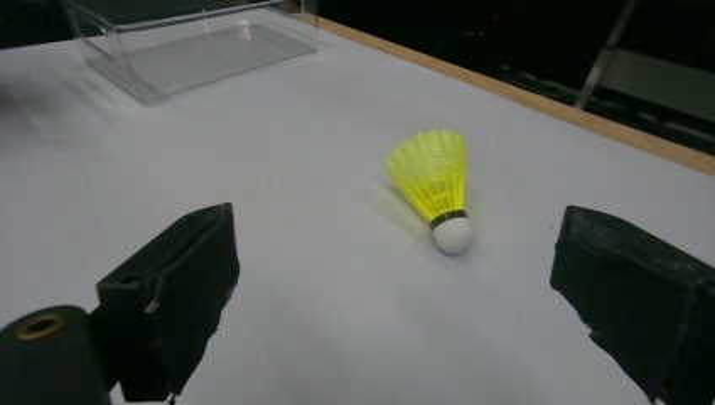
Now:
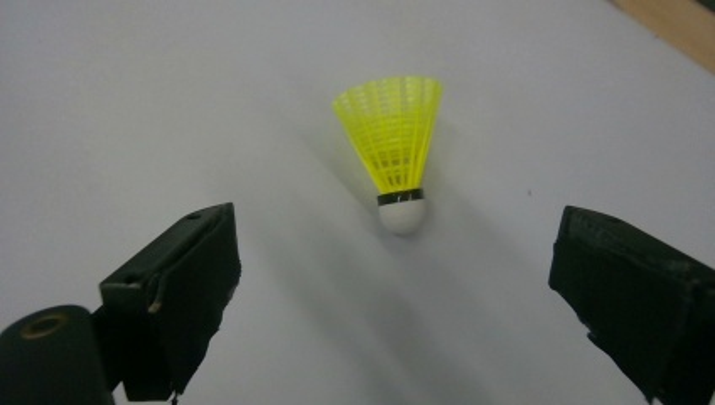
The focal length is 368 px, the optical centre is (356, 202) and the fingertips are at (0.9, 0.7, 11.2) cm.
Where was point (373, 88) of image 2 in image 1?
[419, 138]
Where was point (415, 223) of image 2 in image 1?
[462, 241]
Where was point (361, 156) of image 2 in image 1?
[413, 194]
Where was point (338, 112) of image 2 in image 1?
[392, 163]
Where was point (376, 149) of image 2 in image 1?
[426, 182]
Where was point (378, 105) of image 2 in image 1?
[425, 149]
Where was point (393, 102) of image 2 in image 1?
[436, 146]
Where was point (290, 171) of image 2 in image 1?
[352, 218]
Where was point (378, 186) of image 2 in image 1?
[429, 214]
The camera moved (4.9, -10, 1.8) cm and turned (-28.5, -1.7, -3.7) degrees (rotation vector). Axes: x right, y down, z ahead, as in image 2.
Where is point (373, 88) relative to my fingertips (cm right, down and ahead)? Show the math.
Match in image 1: (419, 138)
Lens distortion: small
Without the rotation = (419, 138) rotated by (28.5, 1.7, 3.7) degrees = (460, -84)
Shift in y = -84 - 88 = -172 px
Pixels from centre = -84 - 202 = -286 px
Depth = (focal length × move down - pixels from centre × move ahead) / shift = (368 × (-10) - (-286) × 1.8) / (-172) = (-3680 - (-514.8)) / (-172) = -3165.2 / (-172) = 18.4 cm
Right of the camera = (x - centre x) × depth / focal length = (373 - 356) × 18.4 / 368 = 0.8 cm
Down from the camera = (y - centre y) × depth / focal length = (88 - 202) × 18.4 / 368 = -5.7 cm
Offset = (right, down, depth) - fingertips = (0.8, -5.7, 18.4) - (0.9, 0.7, 11.2) = (-0.1, -6.4, 7.2) cm
If I closed now, would that point be between the fingertips? no
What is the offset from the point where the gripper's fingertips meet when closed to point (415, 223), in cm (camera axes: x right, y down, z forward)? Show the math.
Match in image 1: (462, 241)
Lens distortion: small
Without the rotation = (462, 241) rotated by (28.5, 1.7, 3.7) degrees = (486, 58)
Shift in y = 58 - 223 = -165 px
Pixels from centre = 58 - 202 = -144 px
Depth = (focal length × move down - pixels from centre × move ahead) / shift = (368 × (-10) - (-144) × 1.8) / (-165) = (-3680 - (-259.2)) / (-165) = -3420.8 / (-165) = 20.7 cm
Right of the camera = (x - centre x) × depth / focal length = (415 - 356) × 20.7 / 368 = 3.3 cm
Down from the camera = (y - centre y) × depth / focal length = (223 - 202) × 20.7 / 368 = 1.2 cm
Offset = (right, down, depth) - fingertips = (3.3, 1.2, 20.7) - (0.9, 0.7, 11.2) = (2.4, 0.5, 9.5) cm
If I closed now, would that point be between the fingertips? no
